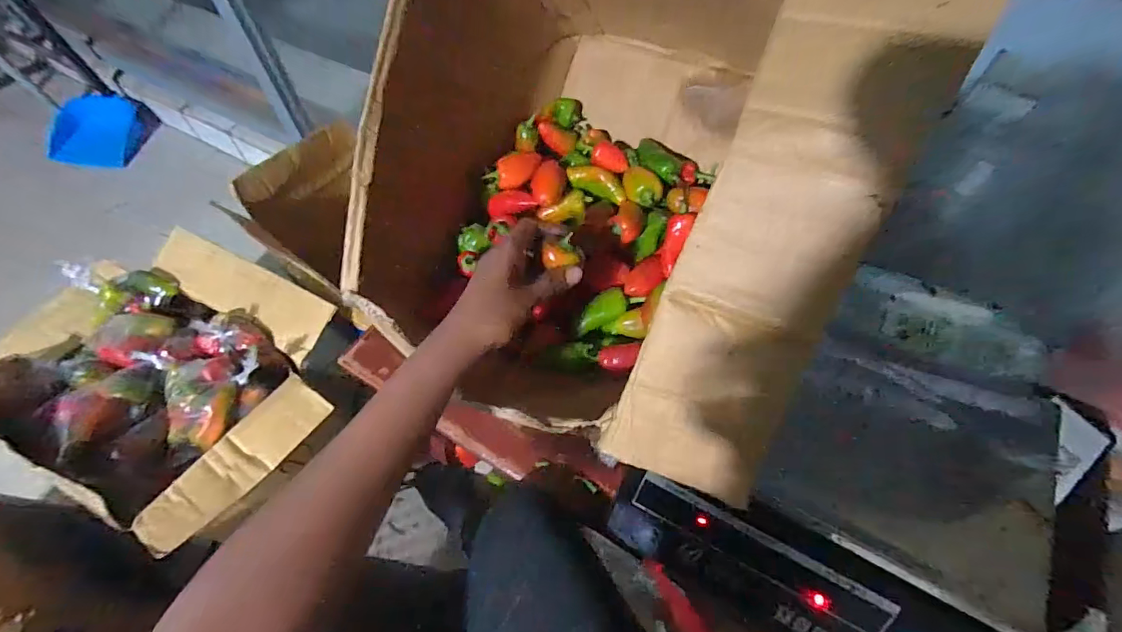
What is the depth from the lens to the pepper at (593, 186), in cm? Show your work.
Edges: (566, 169), (626, 196)
Physical size across the line of sight ≈ 7.7 cm
Size in pixels = √((626 - 566)² + (196 - 169)²) = 66 px
Focal length ≈ 480 px
Distance from the camera = focal length × physical size / size in pixels = 480 × 7.7 / 66 = 56.0 cm
